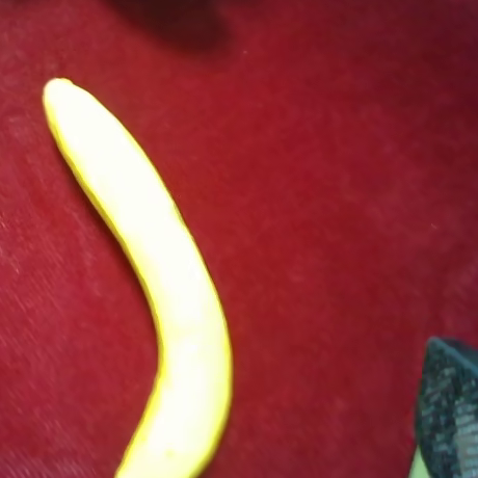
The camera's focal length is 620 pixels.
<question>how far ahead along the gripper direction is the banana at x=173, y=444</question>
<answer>115 mm</answer>
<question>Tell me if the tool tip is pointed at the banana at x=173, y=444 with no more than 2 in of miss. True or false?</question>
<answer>False</answer>
